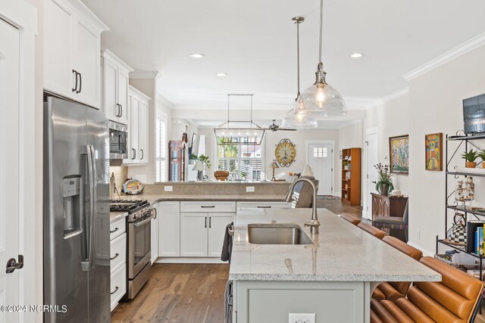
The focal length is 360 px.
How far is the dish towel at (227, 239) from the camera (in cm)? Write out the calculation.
Edges: (232, 221), (225, 261)
Real size: about 31.0 cm
Apparent size = sqrt((232 - 225)^2 + (261 - 221)^2) = 41 px
Depth = focal length * real size / apparent size = 360 * 31.0 / 41 = 272.2 cm
